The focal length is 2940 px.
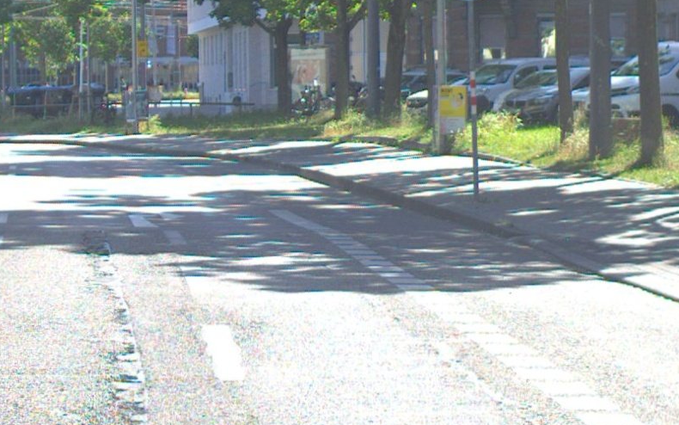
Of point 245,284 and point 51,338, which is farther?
point 245,284

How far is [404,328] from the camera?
17945mm

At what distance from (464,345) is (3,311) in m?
3.31

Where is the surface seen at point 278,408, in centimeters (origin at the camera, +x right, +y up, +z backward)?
(-29, -90, -1369)

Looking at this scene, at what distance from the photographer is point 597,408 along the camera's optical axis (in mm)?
13877

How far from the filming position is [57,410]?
44.1ft

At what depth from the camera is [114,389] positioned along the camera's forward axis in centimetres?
1444

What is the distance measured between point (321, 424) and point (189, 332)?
441cm

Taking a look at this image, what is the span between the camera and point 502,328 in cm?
1802

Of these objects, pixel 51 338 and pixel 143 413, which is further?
pixel 51 338

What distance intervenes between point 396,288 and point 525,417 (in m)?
7.52

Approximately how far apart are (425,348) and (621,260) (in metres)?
7.97

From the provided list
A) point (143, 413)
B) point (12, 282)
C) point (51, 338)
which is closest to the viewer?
point (143, 413)

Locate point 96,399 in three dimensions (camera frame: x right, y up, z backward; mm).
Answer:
(-1149, -876, -13932)

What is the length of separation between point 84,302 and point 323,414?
6.10 m

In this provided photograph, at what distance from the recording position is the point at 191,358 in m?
15.9

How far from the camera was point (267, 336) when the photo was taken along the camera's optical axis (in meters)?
17.2

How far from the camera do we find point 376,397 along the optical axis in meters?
14.2

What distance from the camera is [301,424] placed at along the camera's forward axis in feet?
42.9

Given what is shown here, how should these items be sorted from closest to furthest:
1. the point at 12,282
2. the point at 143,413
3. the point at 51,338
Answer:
the point at 143,413 → the point at 51,338 → the point at 12,282

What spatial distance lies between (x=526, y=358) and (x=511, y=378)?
3.45 ft

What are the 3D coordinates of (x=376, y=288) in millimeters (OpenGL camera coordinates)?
(268, -539, -21015)
